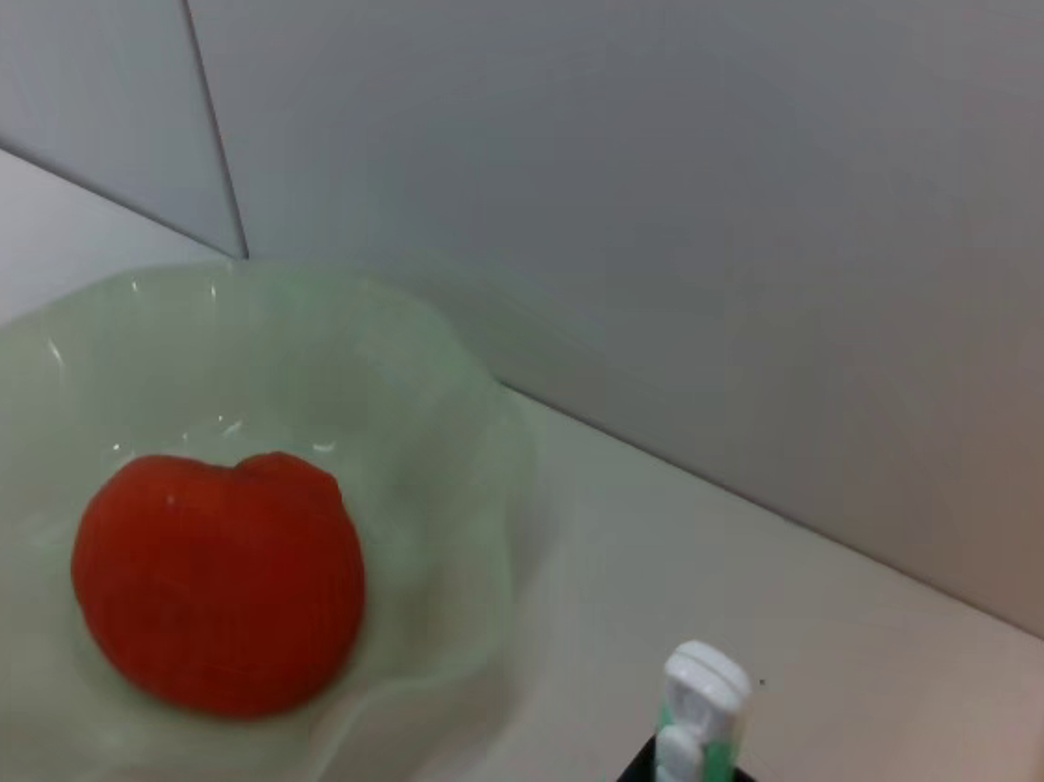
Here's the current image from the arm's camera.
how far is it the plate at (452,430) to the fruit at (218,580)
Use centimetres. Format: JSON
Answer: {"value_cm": 9.9}
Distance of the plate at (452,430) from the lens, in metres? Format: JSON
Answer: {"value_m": 0.385}
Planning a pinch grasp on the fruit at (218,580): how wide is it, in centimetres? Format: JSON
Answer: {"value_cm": 8.6}
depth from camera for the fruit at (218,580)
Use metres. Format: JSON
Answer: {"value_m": 0.319}
